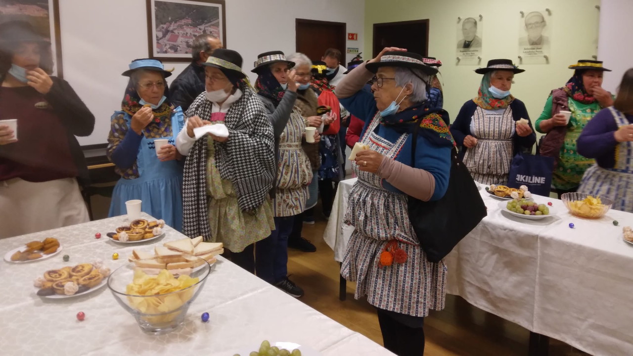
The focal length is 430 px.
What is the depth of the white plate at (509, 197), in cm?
244.9
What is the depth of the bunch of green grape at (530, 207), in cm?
215.0
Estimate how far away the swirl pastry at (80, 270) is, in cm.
130.3
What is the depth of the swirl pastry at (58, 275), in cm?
127.8
